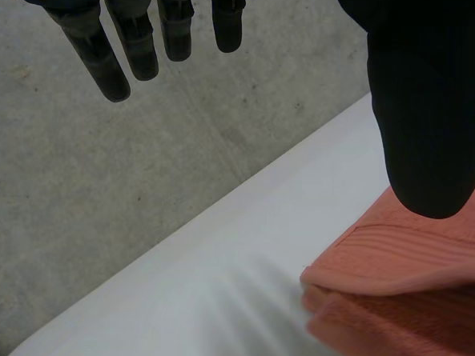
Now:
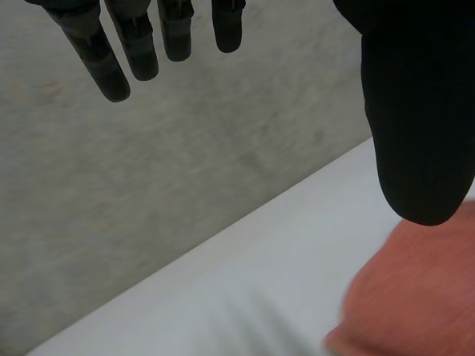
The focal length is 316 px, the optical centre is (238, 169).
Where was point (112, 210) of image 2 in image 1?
[95, 194]
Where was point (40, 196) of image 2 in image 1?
[19, 184]
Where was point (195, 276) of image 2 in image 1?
[183, 251]
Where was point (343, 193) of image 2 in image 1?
[325, 157]
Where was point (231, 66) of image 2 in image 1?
[205, 40]
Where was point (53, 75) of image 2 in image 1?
[19, 58]
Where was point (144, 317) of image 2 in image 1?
[134, 294]
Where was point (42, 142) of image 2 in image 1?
[15, 128]
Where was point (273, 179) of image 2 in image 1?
[257, 152]
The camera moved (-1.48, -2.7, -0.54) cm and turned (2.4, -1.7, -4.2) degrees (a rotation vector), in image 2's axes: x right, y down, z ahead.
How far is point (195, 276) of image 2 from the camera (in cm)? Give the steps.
In image 1: (183, 251)
Lens distortion: small
With the camera's turn undone = (183, 251) rotated by (-2.4, 1.7, 4.2) degrees = (186, 261)
Disparity in y = 261 - 276 = -15 px
Pixels from centre = 261 - 169 = 92 px
Depth = (focal length * move down - pixels from centre * move ahead) / disparity = (316 * (-2.7) - 92 * (-0.54)) / (-15) = (-853.2 - (-49.68)) / (-15) = -803.52 / (-15) = 53.6 cm
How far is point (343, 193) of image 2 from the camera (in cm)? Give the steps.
In image 1: (325, 157)
Lens distortion: small
With the camera's turn undone = (325, 157) rotated by (-2.4, 1.7, 4.2) degrees = (335, 177)
Disparity in y = 177 - 193 = -16 px
Pixels from centre = 177 - 169 = 8 px
Depth = (focal length * move down - pixels from centre * move ahead) / disparity = (316 * (-2.7) - 8 * (-0.54)) / (-16) = (-853.2 - (-4.32)) / (-16) = -848.88 / (-16) = 53.1 cm
